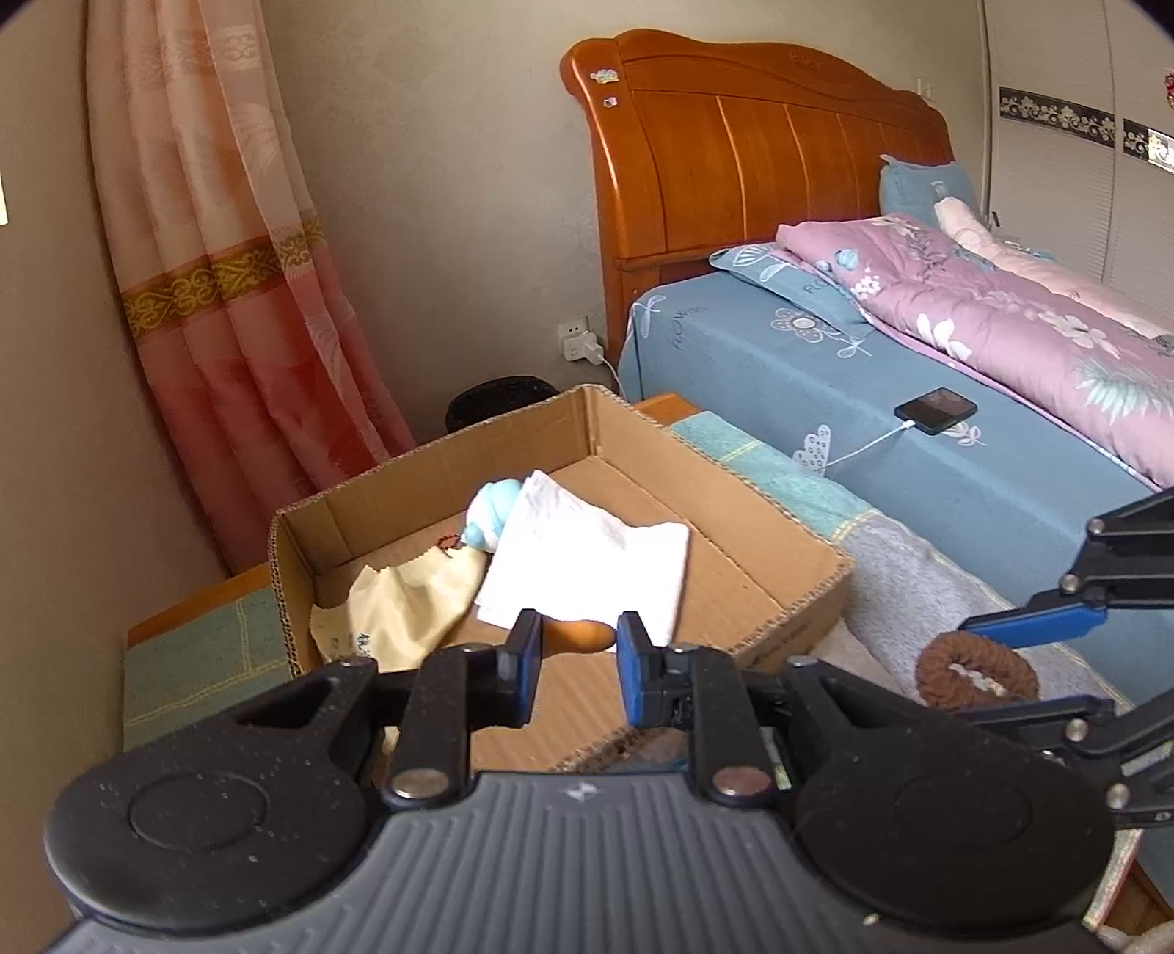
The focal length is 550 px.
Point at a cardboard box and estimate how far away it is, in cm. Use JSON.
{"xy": [764, 591], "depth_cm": 30.5}
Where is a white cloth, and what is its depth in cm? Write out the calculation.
Location: (569, 561)
Endpoints: (499, 541), (677, 607)
Size in pixels = √((677 - 499)² + (607 - 541)²) = 190 px
True size ≈ 10.8 cm
Depth = focal length × true size / size in pixels = 550 × 10.8 / 190 = 31.3 cm
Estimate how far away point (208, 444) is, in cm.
62.2
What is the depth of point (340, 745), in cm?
6.8
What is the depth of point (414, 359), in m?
1.15
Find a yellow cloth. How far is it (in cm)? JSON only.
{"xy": [397, 614], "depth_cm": 29.5}
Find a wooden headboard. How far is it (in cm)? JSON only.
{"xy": [715, 144], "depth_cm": 107.6}
